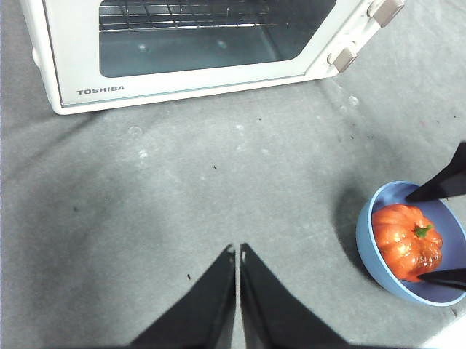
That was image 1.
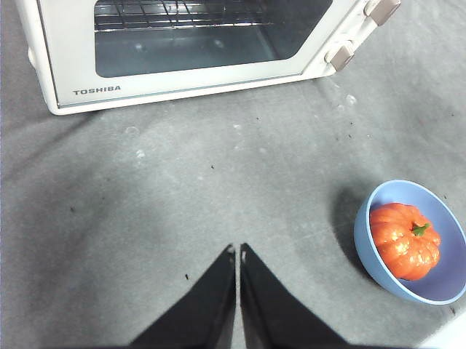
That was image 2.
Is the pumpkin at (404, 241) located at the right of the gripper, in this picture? yes
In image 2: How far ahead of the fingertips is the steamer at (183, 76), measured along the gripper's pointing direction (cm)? The forward distance from the fingertips along the gripper's pointing direction to the steamer at (183, 76) is 25.1 cm.
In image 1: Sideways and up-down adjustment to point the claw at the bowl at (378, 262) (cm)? The gripper is lined up with the bowl at (378, 262) once it moves 13.9 cm right and 12.7 cm down.
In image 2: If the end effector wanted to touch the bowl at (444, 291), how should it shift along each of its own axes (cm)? Getting the fingertips onto the bowl at (444, 291) requires moving 21.3 cm right, 16.5 cm down and 17.6 cm forward.
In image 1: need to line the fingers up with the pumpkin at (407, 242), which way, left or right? Aligning the TCP with the pumpkin at (407, 242) requires a shift to the right.
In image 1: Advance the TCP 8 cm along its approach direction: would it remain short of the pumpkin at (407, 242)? yes
